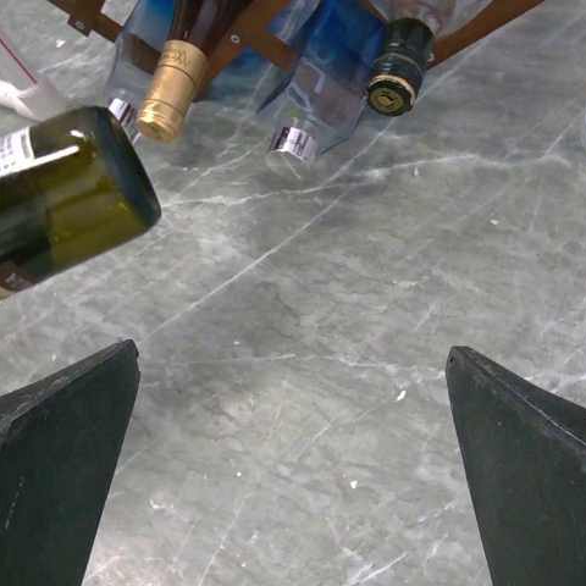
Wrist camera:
**Question:** Which side of the dark bottle seen at (187, 73), left or right in the image, would need padding to protect it from a sideways knock against the blue bottle seen at (313, 104)?
**Answer:** Right.

**Question:** Which direction, left or right, would you tug the dark bottle seen at (187, 73) to get it farther from the middle of the image?
**Answer:** Left.

